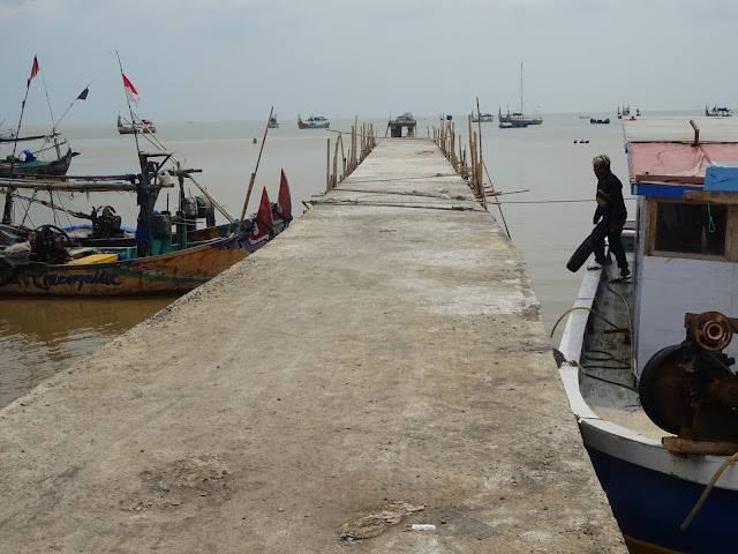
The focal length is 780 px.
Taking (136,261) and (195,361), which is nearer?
(195,361)

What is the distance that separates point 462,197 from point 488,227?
113 inches

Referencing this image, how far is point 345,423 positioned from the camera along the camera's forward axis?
3.34 m

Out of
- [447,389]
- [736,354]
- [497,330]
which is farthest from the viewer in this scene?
[736,354]

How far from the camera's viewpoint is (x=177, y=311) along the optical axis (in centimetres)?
512

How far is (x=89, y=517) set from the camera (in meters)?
2.61

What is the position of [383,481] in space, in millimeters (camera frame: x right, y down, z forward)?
(53, 747, 2848)

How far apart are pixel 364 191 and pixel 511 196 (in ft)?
54.3

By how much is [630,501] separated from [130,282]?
1062 cm

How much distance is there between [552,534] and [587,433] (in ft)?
8.31

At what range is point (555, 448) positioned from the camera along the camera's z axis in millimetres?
3076

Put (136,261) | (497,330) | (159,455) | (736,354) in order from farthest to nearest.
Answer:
(136,261)
(736,354)
(497,330)
(159,455)

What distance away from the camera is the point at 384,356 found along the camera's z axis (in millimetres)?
4172

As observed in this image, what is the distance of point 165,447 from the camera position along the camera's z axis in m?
3.13

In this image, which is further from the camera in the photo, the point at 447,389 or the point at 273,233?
the point at 273,233

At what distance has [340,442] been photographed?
124 inches

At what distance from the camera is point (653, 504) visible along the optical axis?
4742mm

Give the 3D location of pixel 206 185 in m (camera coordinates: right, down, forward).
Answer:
(-7.39, -4.18, 35.56)

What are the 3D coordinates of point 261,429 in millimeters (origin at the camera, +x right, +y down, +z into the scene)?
(-453, 642, 3275)

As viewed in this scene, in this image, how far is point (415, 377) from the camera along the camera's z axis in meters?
3.84

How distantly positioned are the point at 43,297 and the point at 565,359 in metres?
10.9

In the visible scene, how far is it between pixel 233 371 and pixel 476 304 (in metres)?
1.84

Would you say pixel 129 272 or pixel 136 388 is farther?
pixel 129 272
